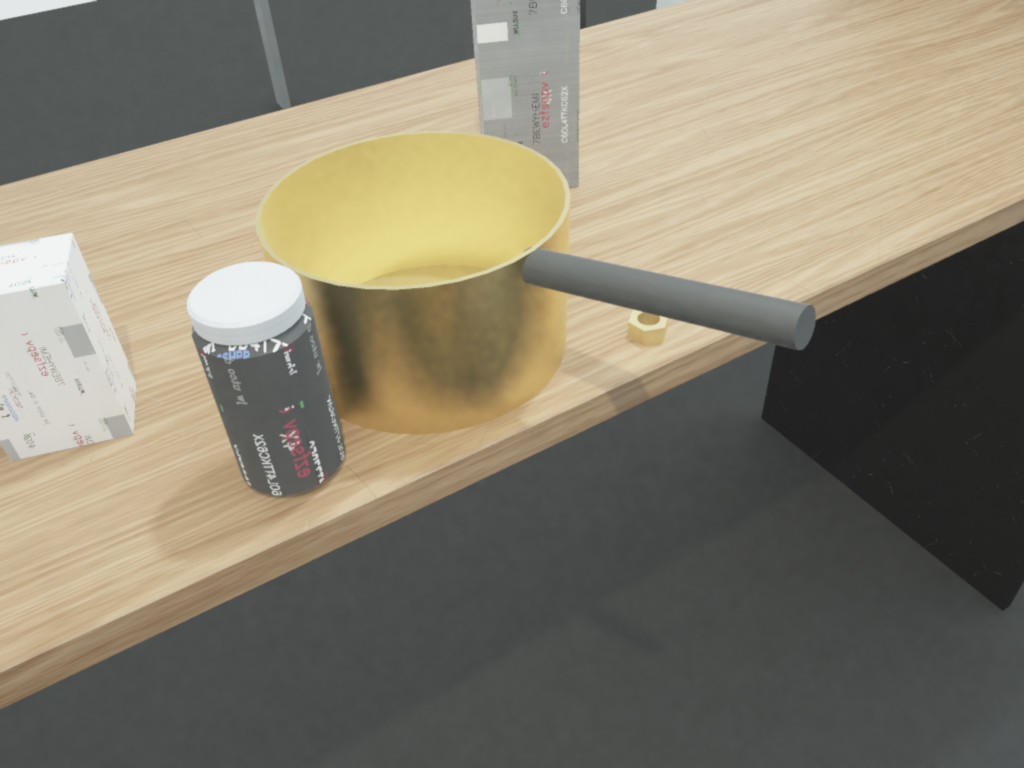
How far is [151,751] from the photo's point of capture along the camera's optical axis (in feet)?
4.596

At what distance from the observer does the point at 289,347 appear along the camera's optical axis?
0.458 meters

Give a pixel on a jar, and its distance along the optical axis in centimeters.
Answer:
(267, 376), 45.9 centimeters

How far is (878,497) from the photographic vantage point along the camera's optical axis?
5.543ft

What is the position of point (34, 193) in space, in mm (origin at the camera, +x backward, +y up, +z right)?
(-833, 182, -456)

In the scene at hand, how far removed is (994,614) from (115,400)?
1513 mm

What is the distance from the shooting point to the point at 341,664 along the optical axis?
1.504m

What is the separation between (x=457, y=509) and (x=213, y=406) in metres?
1.195

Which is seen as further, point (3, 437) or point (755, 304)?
point (3, 437)

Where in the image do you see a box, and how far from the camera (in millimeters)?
[57, 353], 519 millimeters

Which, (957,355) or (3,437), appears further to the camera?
(957,355)

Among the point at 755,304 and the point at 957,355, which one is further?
the point at 957,355

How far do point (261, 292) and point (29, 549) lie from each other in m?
0.209

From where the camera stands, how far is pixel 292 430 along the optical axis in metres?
0.488

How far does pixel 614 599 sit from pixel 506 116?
3.475ft

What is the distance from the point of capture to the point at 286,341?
456mm

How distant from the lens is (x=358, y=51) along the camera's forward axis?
12.173 ft

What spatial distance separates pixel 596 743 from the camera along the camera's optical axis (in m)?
1.379

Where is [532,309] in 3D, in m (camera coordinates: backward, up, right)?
(-0.533, 0.046, 0.013)
